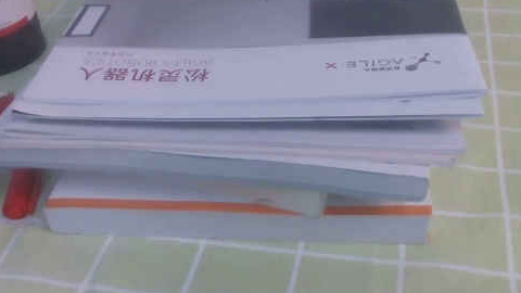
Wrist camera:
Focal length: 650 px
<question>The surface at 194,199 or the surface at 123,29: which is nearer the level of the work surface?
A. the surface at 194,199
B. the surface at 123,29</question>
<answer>A. the surface at 194,199</answer>
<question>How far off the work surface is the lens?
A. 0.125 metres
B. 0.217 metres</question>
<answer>B. 0.217 metres</answer>
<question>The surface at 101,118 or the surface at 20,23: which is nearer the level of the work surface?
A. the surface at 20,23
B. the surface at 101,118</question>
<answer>A. the surface at 20,23</answer>
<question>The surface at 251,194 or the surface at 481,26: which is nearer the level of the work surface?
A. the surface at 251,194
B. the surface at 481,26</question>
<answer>B. the surface at 481,26</answer>
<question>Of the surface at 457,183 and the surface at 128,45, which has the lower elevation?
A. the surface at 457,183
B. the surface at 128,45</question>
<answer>A. the surface at 457,183</answer>
